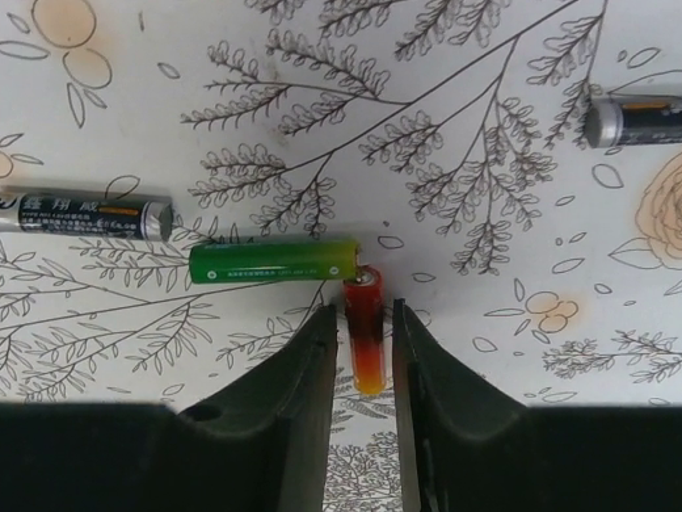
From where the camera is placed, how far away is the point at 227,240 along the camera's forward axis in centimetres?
13.7

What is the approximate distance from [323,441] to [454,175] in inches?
2.74

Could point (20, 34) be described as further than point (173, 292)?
No

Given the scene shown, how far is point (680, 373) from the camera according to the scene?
0.17 meters

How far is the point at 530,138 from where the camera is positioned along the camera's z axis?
0.12m

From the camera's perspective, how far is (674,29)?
103mm

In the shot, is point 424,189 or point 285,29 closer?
point 285,29

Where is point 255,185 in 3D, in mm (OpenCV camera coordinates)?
(-21, -17, 128)

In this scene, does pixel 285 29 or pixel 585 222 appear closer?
pixel 285 29

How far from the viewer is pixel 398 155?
0.400ft

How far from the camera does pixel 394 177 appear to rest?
0.412 ft

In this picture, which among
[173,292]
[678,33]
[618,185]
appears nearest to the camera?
[678,33]

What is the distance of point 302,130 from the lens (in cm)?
11.9

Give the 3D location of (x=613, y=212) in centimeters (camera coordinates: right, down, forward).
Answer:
(7.1, -1.1, 12.9)

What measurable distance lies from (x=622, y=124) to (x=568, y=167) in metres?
0.02

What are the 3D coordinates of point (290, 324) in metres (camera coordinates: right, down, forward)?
(-0.015, 0.021, 0.156)

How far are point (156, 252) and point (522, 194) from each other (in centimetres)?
9.7

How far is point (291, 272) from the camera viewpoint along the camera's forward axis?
0.13 metres

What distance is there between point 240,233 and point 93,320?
5.8 cm

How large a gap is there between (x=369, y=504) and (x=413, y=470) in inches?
5.52

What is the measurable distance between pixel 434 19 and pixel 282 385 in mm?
78

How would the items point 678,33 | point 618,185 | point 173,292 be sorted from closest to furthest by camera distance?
1. point 678,33
2. point 618,185
3. point 173,292

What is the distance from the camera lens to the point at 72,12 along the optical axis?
10.6cm
